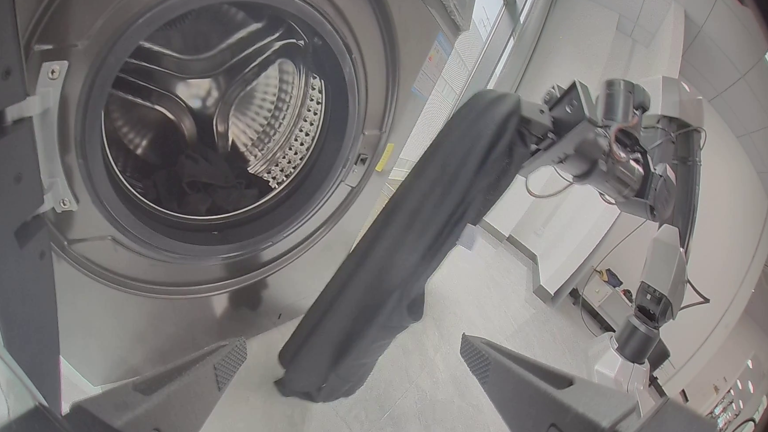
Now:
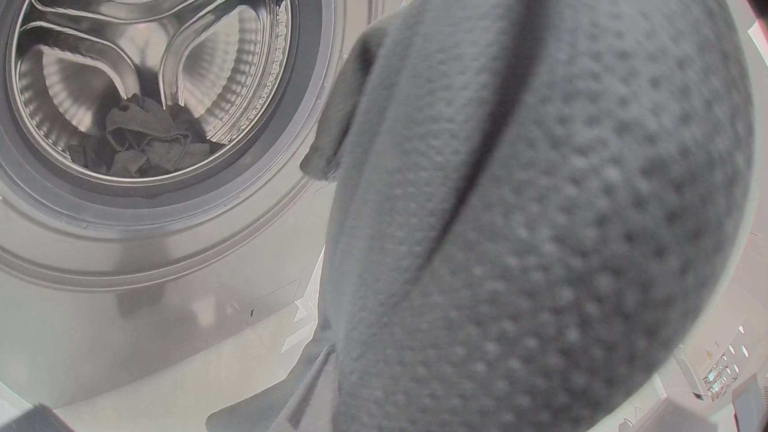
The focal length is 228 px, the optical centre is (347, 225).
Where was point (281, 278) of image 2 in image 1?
[306, 289]
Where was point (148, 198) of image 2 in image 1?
[217, 232]
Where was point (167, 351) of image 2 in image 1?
[213, 341]
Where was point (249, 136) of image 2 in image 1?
[291, 186]
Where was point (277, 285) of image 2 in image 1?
[303, 295]
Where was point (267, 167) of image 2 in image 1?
[305, 214]
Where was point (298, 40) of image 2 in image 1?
[330, 119]
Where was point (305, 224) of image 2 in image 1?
[329, 250]
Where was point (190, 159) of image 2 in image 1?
[245, 200]
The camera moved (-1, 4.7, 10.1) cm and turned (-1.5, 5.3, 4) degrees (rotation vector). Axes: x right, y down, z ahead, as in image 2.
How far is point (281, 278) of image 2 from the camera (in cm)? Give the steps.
Same point in image 1: (306, 289)
Lens distortion: small
Corrected for the turn = (306, 289) rotated by (1.5, -5.3, -4) degrees = (289, 287)
Shift in y = 287 - 278 = 9 px, too small to triangulate
Depth by eye: about 41.5 cm
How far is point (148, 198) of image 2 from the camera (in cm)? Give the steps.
Same point in image 1: (217, 232)
Lens distortion: too large to triangulate
Depth by eye: about 19.7 cm
